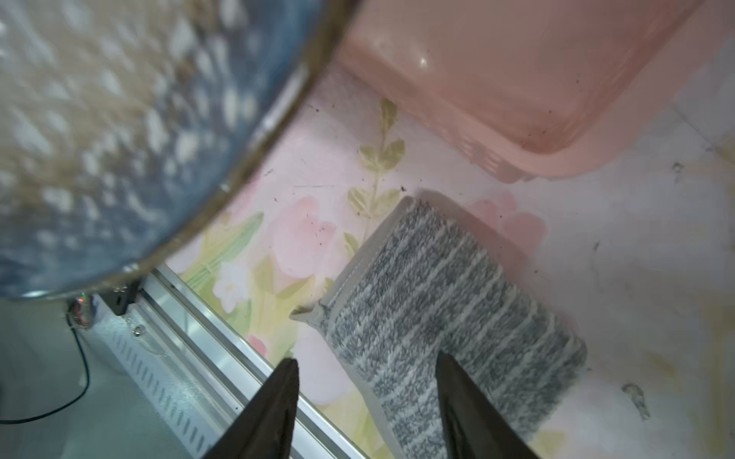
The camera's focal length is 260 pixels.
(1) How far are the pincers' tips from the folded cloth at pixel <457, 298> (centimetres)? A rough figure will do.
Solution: Roughly 7 cm.
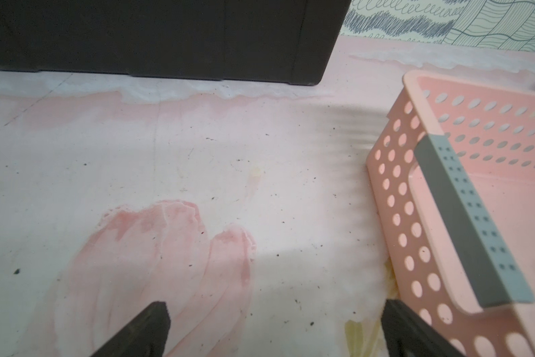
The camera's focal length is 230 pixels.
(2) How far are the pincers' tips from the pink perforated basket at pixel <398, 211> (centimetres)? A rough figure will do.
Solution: Roughly 12 cm.
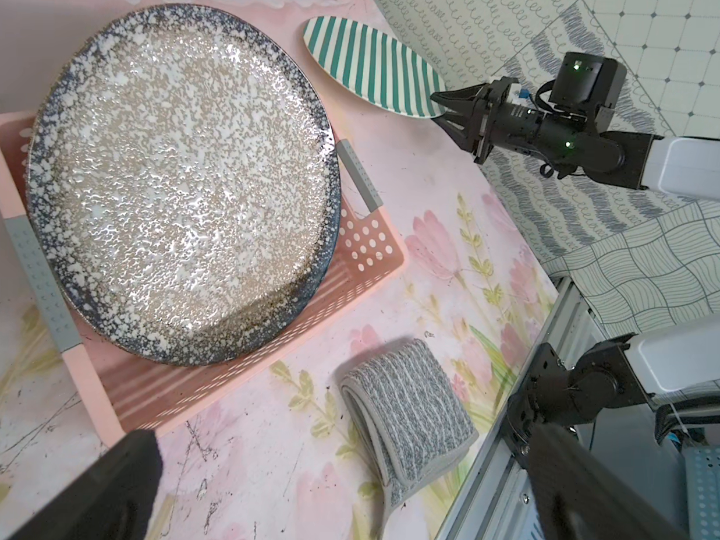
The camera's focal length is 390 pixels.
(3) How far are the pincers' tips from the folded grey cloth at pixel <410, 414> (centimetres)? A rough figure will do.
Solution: Roughly 32 cm.
